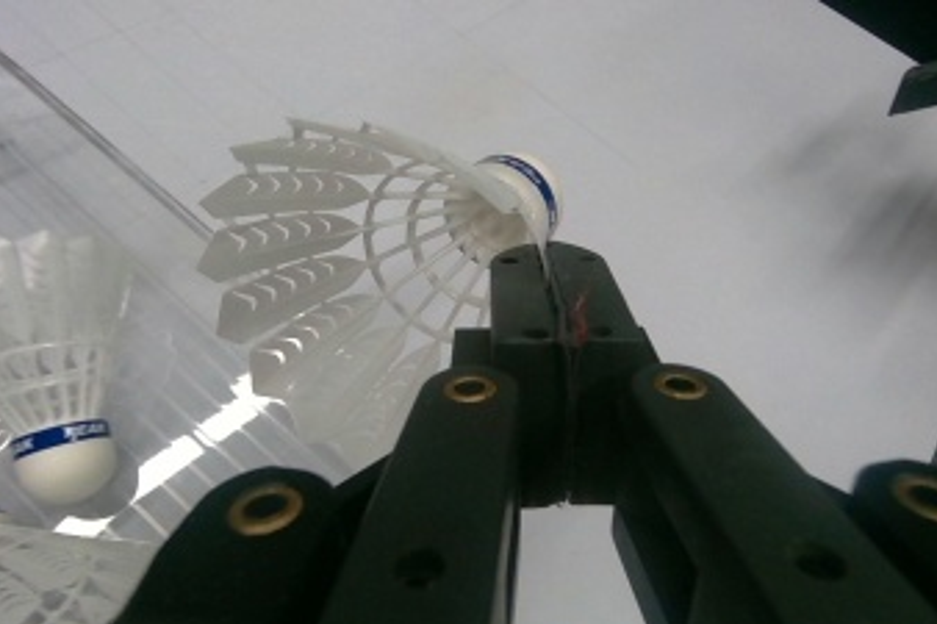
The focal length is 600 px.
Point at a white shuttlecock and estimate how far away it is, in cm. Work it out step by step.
Pixel: (26, 295)
Opposite edges: (29, 237), (29, 492)
Apparent size = 492 - 237 = 255 px
Real size ~ 7.7 cm
Distance = focal length * real size / apparent size = 600 * 7.7 / 255 = 18.1 cm
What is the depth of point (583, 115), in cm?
35.8
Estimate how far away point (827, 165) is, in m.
0.39
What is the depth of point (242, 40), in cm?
32.3
